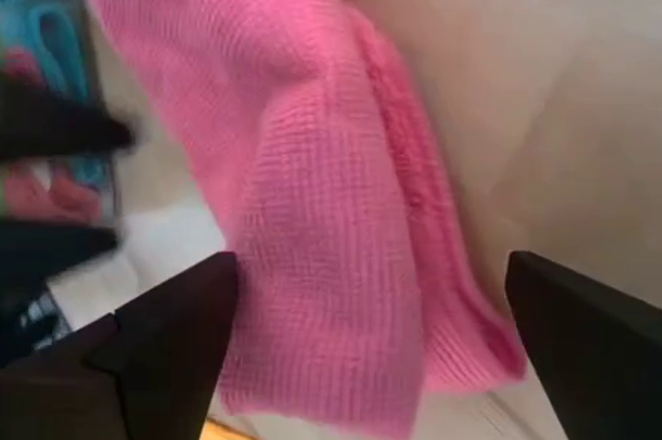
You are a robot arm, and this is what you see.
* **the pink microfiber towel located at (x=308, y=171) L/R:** left
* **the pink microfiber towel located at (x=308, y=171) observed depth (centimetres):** 9.8
